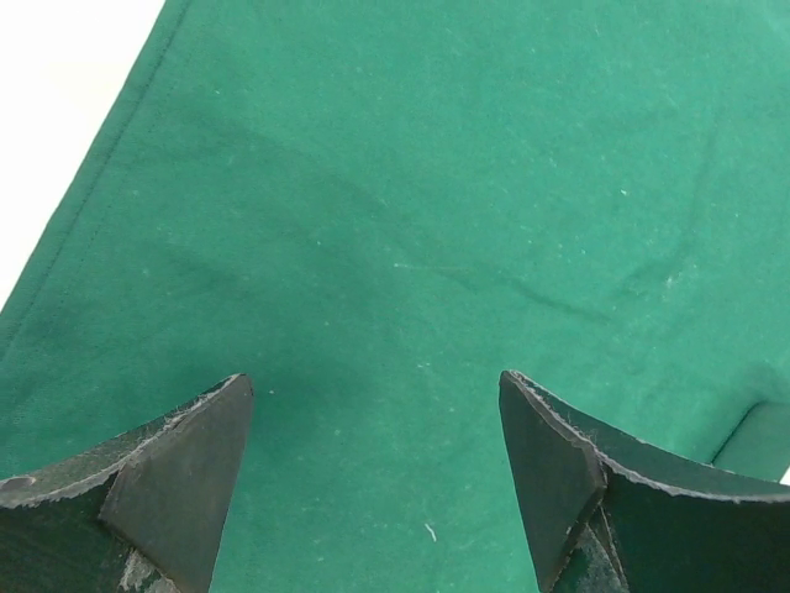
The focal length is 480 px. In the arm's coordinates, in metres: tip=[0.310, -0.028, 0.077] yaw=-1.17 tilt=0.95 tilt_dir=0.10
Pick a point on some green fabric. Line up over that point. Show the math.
Green fabric: pixel (368, 206)
Where the gripper would land: (326, 363)
Gap right in the image ≈ 0.018 m
Gap up in the image ≈ 0.069 m
Image right, in the arm's axes = (cos(yaw), sin(yaw)) = (cos(-1.17), sin(-1.17)) = (0.390, -0.921)
Image up, in the arm's axes = (-sin(yaw), cos(yaw)) = (0.921, 0.390)
Move = gap right × image right + gap up × image up = 0.018 × (0.390, -0.921) + 0.069 × (0.921, 0.390) = (0.071, 0.010) m
Goal = tip + move = (0.310, -0.028) + (0.071, 0.010) = (0.381, -0.018) m
Distance to move = √(0.071² + 0.010²) = 0.072 m
Already lined up (within 0.02 m)? 0.072 ≥ 0.02, so no
